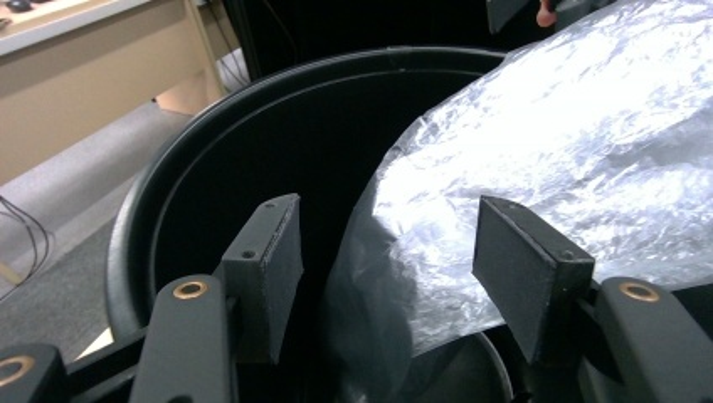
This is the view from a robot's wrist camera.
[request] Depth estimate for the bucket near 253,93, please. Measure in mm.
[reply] 221 mm.
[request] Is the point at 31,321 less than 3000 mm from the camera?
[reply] Yes.
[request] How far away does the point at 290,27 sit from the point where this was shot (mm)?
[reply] 1536 mm.
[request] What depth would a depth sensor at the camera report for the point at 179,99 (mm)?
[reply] 2135 mm.
